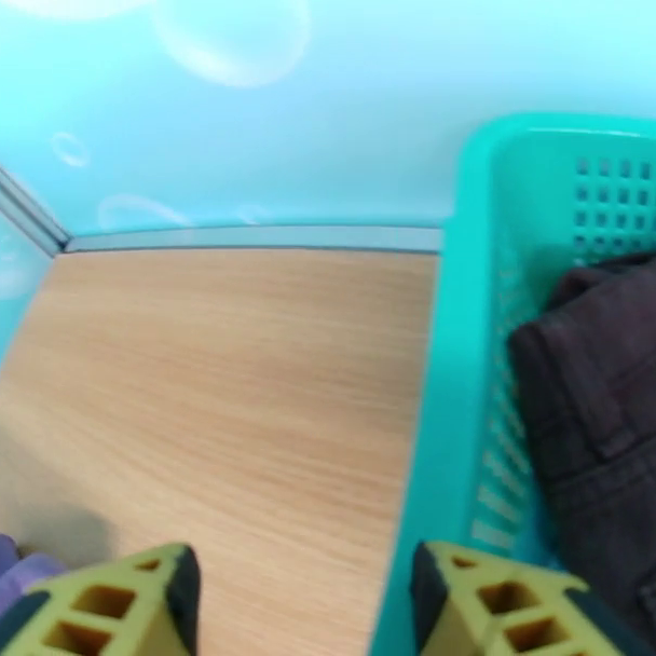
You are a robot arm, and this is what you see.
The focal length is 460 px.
> Is the dark garment at (619, 370) leftward or rightward of the gripper? Tell me briefly.
My answer: right.
> How far sideways must you move the gripper to be aligned with the basket at (559, 192)? (Unit: cm) Tell me briefly.
10.5 centimetres to the right, approximately.
> The basket at (559, 192): how far above or below the gripper axis, as the wrist camera sees it? (Unit: cm) Tell me briefly.
Estimate: 6.6 centimetres up.
> how far away is the basket at (559, 192) from the camera in this shot
(Unit: cm) Tell me briefly.
Approximately 16.0 centimetres.
